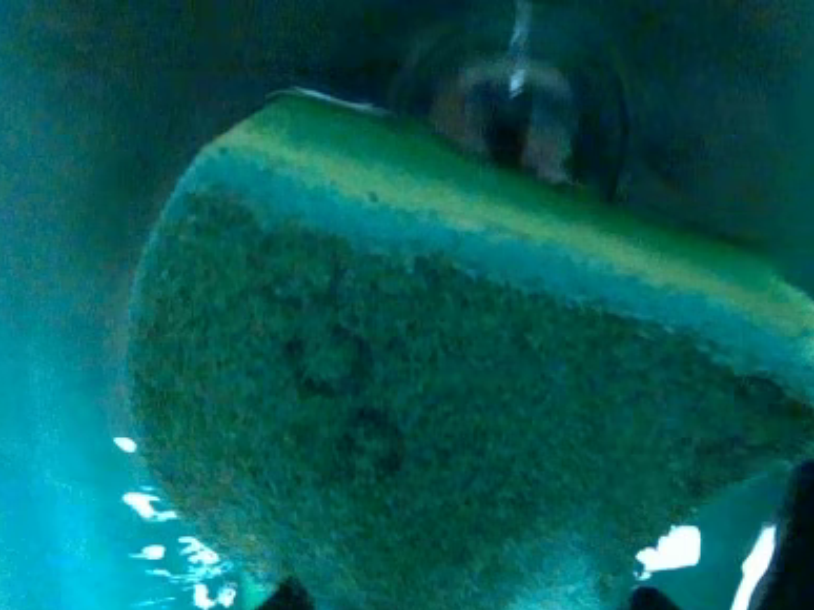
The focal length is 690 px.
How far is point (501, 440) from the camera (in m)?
0.07
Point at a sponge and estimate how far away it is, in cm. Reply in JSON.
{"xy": [461, 369], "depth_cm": 6.4}
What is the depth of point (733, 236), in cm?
8.7
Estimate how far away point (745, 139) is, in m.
0.08
